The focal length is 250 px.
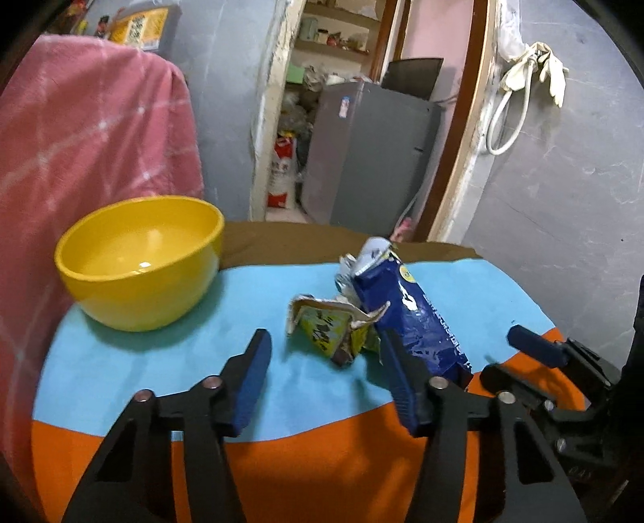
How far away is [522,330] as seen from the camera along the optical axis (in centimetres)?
14.1

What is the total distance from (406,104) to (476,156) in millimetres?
416

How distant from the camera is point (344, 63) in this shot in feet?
4.596

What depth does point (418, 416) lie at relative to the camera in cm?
6.3

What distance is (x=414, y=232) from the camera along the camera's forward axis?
104.4cm

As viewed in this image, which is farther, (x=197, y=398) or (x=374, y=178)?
(x=374, y=178)

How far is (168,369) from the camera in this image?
0.403 feet

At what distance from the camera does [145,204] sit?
0.596 feet

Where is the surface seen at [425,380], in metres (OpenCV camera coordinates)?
(0.036, 0.039, 0.076)

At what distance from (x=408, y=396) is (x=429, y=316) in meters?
0.085

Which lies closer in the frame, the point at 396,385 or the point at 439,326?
the point at 396,385

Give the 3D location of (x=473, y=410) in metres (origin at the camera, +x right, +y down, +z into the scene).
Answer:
(0.050, 0.046, 0.061)

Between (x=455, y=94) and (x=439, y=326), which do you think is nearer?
(x=439, y=326)

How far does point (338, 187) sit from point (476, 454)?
1089mm

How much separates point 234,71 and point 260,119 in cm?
15.4

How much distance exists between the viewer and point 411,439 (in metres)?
0.112

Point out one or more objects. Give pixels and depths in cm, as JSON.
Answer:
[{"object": "torn yellow-green wrapper", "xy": [326, 330], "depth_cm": 15.2}, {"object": "blue-and-orange tablecloth", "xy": [161, 370], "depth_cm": 12.1}]

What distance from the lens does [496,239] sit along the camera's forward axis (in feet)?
2.505
